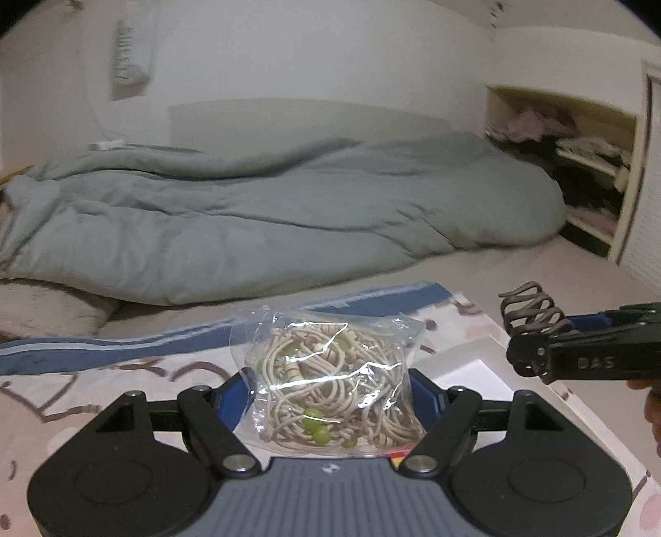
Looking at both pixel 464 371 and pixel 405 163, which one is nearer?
pixel 464 371

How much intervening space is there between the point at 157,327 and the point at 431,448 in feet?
1.826

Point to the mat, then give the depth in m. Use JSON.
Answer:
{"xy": [124, 372], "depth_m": 0.369}

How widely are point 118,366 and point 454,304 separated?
1.921 feet

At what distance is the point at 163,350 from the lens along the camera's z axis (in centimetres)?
42.3

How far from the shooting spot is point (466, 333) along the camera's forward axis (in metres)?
0.497

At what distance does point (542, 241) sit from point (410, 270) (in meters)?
0.622

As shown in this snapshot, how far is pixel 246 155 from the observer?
30.57 inches

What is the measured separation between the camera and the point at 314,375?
0.467ft

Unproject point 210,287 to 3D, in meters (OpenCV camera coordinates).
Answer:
(-0.224, -0.027, 0.547)

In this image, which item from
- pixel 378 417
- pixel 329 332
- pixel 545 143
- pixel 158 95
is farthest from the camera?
pixel 545 143

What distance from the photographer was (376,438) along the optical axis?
0.431 ft

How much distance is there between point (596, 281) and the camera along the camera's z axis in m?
0.712

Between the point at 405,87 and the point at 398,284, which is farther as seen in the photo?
the point at 405,87

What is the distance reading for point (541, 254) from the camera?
0.848m

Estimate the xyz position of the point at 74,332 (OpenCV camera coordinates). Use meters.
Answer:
(-0.450, 0.055, 0.405)

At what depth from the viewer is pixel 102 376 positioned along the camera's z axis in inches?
14.06

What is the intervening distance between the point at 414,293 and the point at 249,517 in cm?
60.0
